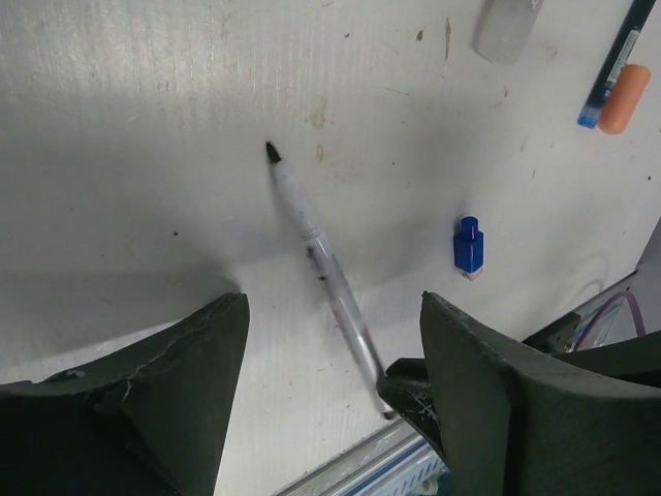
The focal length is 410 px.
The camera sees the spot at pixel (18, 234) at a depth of 4.0 in.
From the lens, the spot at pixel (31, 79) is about 3.6 in away.
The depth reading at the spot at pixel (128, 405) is 2.6 in.
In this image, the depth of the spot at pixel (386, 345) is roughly 9.1 in.
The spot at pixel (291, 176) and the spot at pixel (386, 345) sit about 5.0 in from each other.
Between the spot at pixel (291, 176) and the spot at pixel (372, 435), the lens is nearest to the spot at pixel (291, 176).
